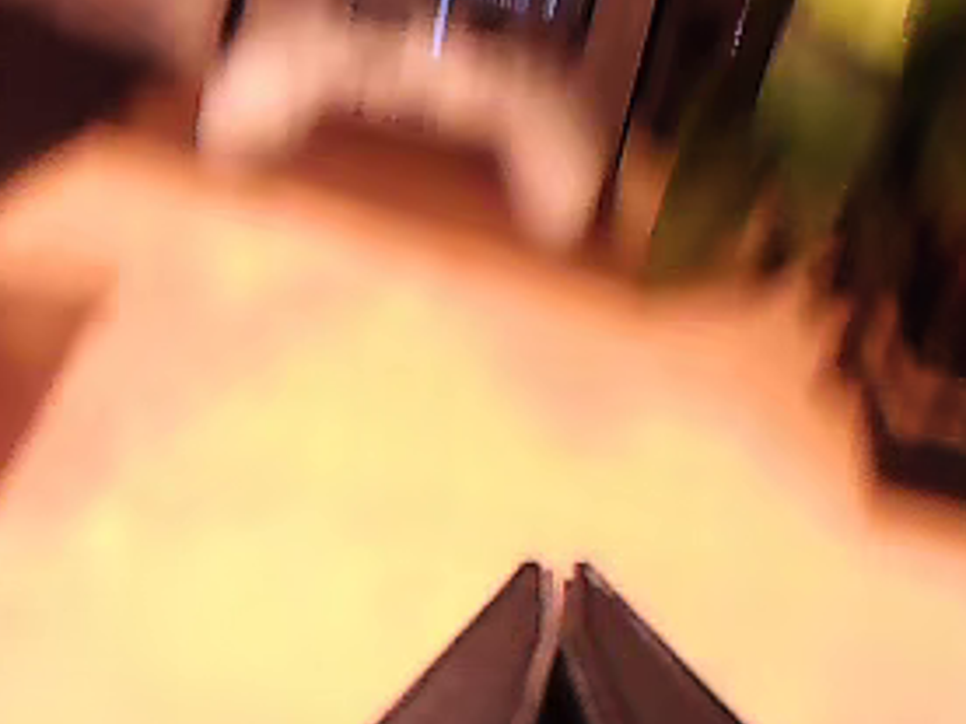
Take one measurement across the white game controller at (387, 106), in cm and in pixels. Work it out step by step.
True size ~ 14.9 cm
Endpoints: (222, 63), (608, 164)
Size in pixels = sqrt((608 - 222)**2 + (164 - 63)**2) = 399 px
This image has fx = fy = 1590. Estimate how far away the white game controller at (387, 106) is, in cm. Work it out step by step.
Distance from the camera = focal length * true size / size in pixels = 1590 * 14.9 / 399 = 59.4 cm
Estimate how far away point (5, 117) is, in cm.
57.3
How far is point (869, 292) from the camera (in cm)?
52.7
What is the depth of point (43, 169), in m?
0.55
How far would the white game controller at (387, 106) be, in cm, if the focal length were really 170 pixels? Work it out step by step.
Distance from the camera = focal length * true size / size in pixels = 170 * 14.9 / 399 = 6.3 cm
